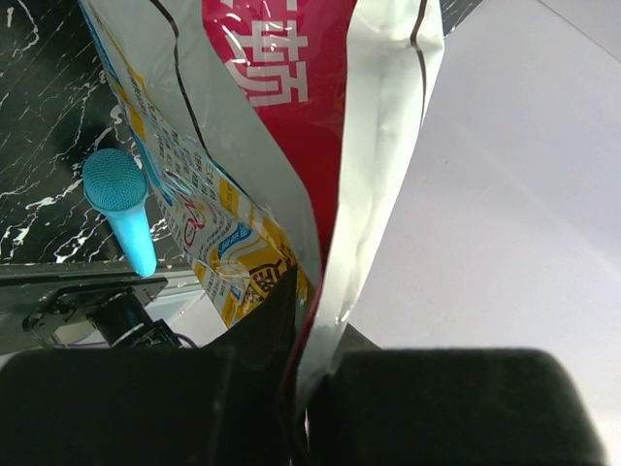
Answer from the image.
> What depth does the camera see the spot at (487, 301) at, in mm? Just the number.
653
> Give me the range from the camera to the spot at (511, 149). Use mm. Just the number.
648
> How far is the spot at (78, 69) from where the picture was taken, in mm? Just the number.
244
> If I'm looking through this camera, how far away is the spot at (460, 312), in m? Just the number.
0.663
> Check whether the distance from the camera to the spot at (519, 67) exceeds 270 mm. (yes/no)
Yes
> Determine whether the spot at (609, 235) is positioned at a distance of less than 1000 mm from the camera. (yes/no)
Yes
